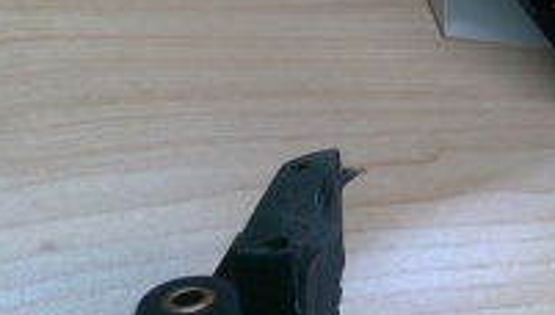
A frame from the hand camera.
more distant of the point at 15,34 / the point at 172,310: The point at 15,34
range to the point at 161,40: 0.212 m
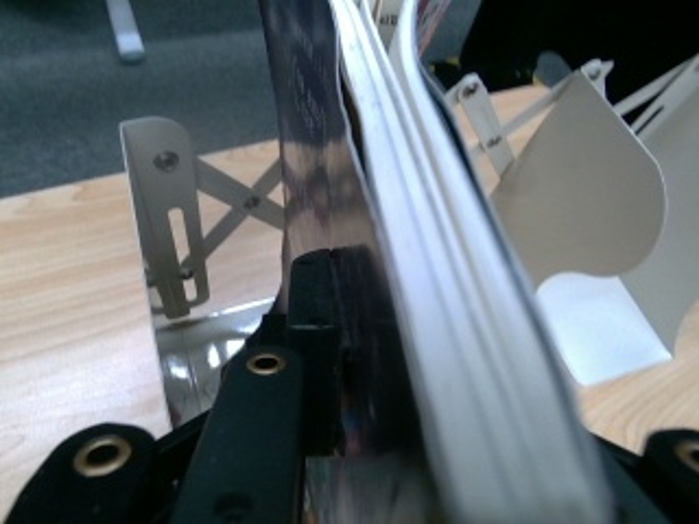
more distant of the point at 171,453 / the point at 647,175: The point at 647,175
range to the point at 119,385: 0.275 m
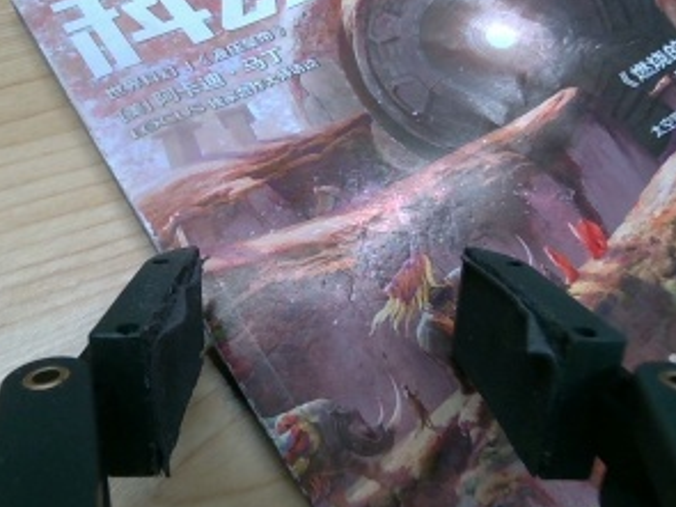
more distant of the point at 665,269 / the point at 551,384: The point at 665,269
range to the point at 514,379: 0.081 m
